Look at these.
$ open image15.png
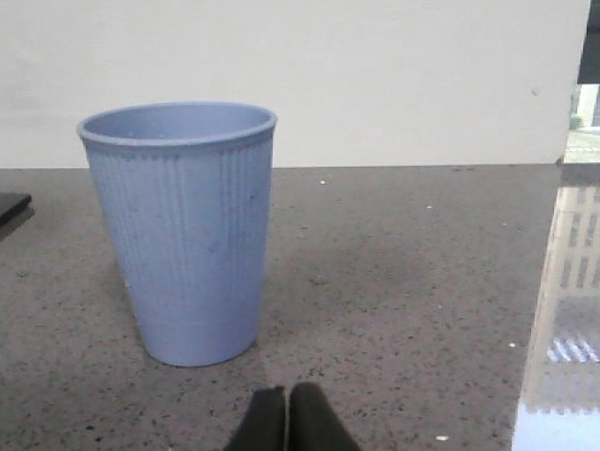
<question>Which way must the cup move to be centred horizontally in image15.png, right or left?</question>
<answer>right</answer>
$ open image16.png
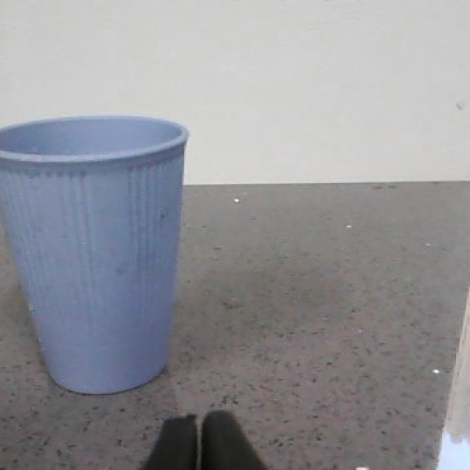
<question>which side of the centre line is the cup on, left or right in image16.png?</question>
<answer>left</answer>
